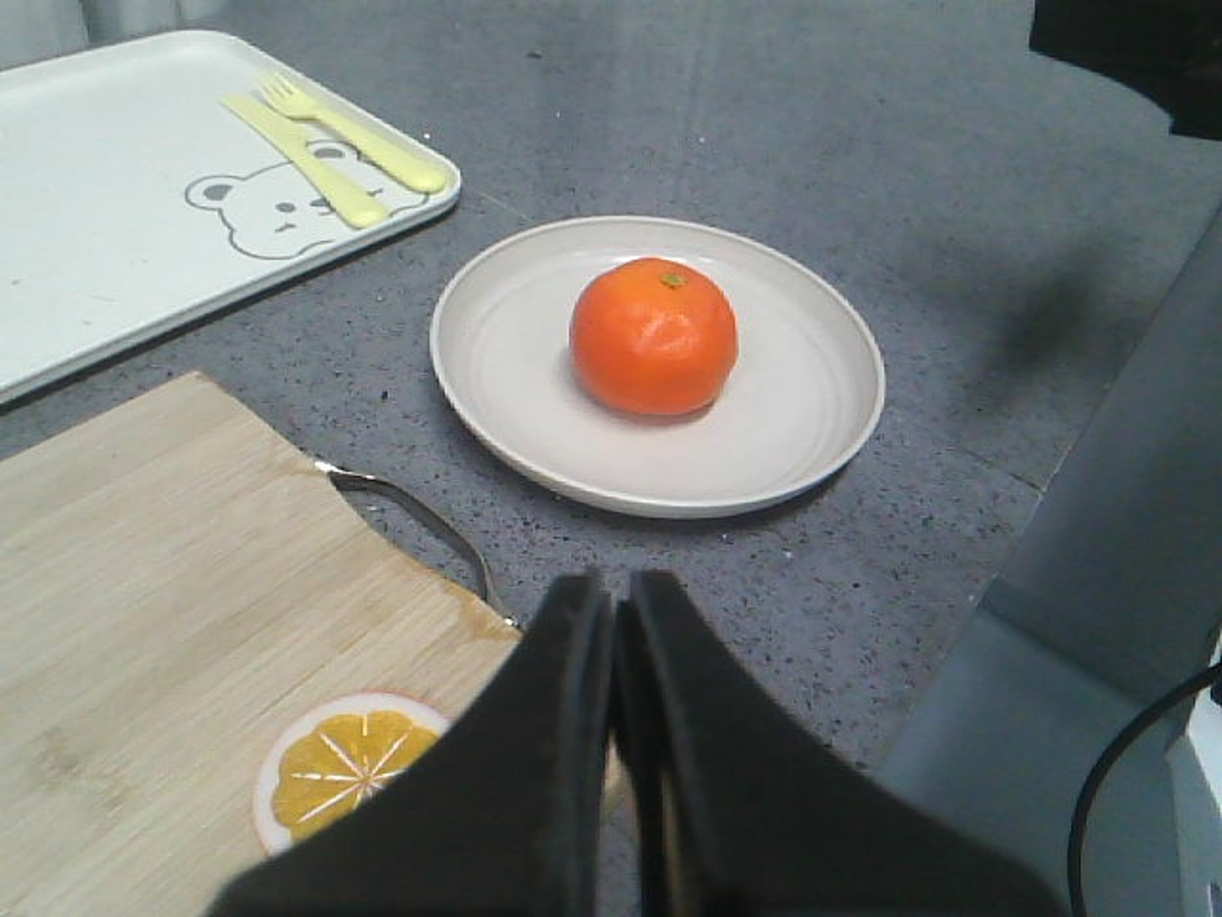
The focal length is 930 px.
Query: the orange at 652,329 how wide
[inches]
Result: Best guess: 3in.
